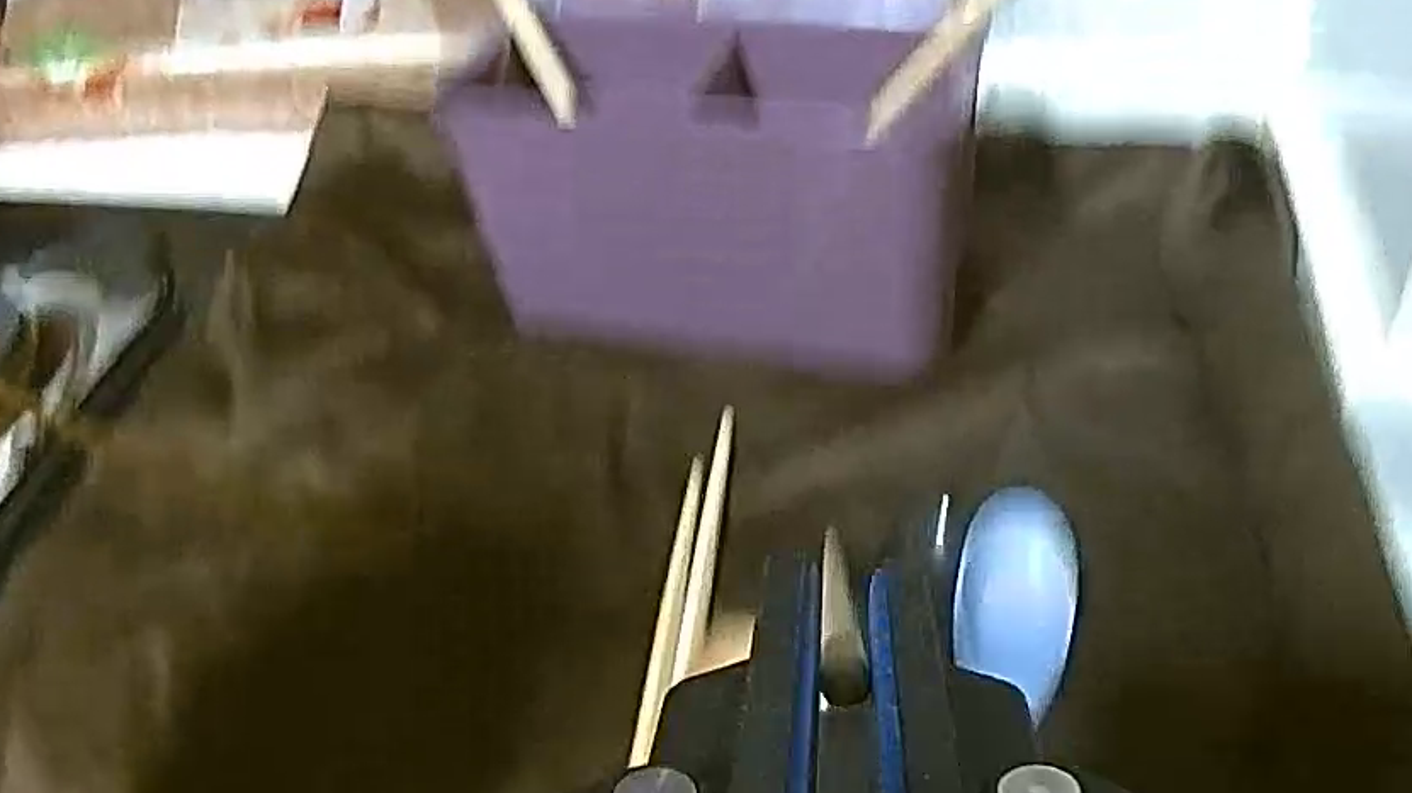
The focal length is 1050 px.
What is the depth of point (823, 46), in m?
0.377
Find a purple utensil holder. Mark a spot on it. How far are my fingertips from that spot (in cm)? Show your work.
Where the fingertips would meet: pixel (849, 602), depth ≈ 12.9 cm
Purple utensil holder: pixel (721, 209), depth ≈ 34.1 cm
Ahead = object depth − fingertip depth = 34.1 − 12.9 = 21.2 cm
Right of the fingertips ≈ -4.0 cm
Down from the fingertips ≈ -7.1 cm
Total distance = √(ahead² + right² + down²) = √(21.2² + (-4.0)² + (-7.1)²) = 22.7 cm
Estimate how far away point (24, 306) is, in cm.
39.4
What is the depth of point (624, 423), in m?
0.363
